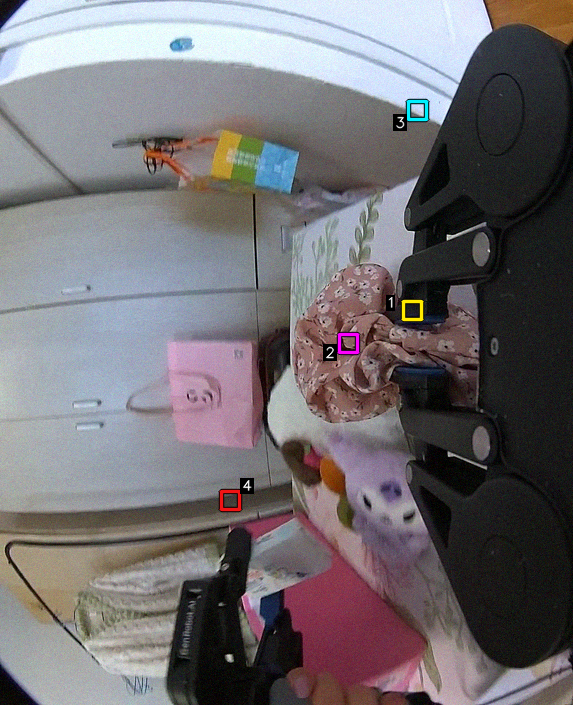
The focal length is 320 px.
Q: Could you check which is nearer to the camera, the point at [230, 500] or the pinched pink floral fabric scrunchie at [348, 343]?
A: the pinched pink floral fabric scrunchie at [348, 343]
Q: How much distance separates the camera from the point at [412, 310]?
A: 4.0 in
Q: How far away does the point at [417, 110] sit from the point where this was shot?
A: 19.1 in
